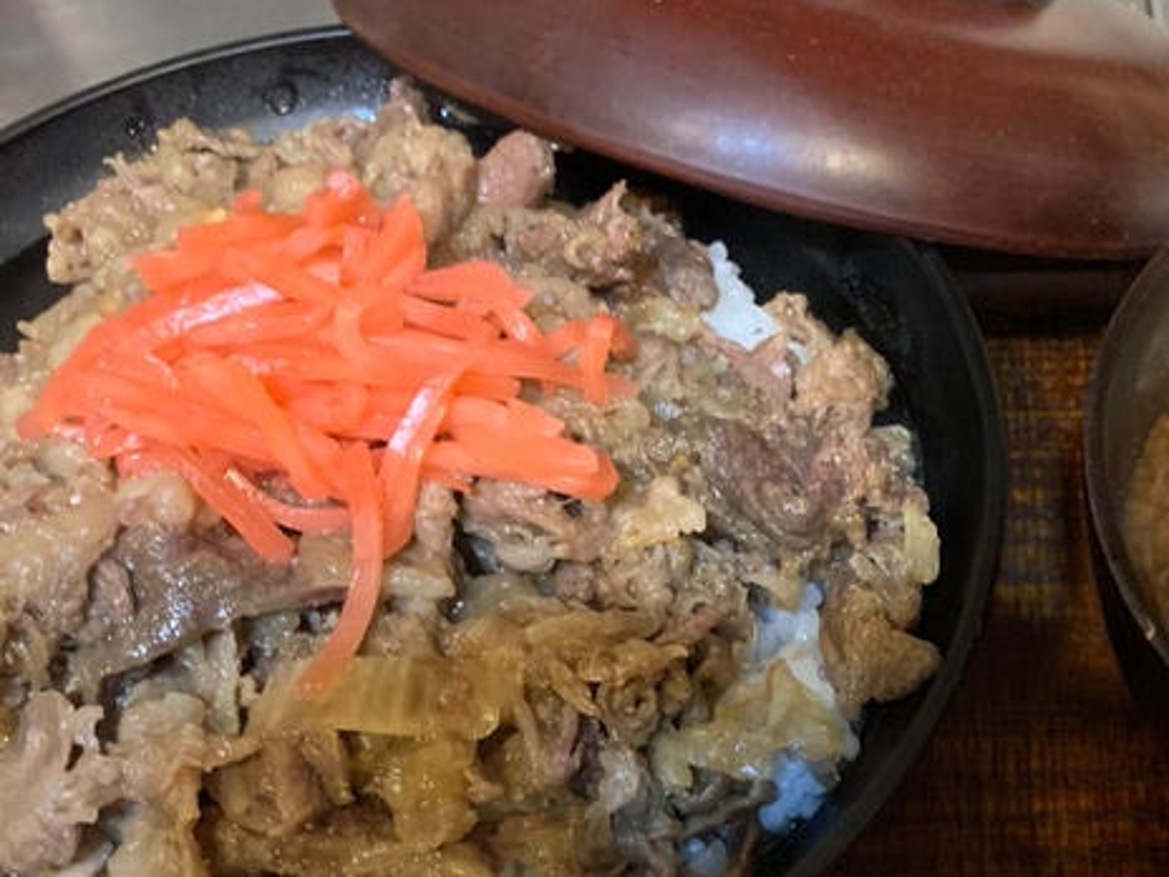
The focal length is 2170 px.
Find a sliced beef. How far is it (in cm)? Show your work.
Location: (190, 596)
Edge pixels: (79, 638), (343, 555)
Size in pixels = √((343 - 79)² + (638 - 555)²) = 277 px
Real size ≈ 4.5 cm
Depth = focal length × real size / size in pixels = 2170 × 4.5 / 277 = 35.3 cm
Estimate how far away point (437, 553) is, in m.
0.358
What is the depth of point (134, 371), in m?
0.362
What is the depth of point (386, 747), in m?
0.346
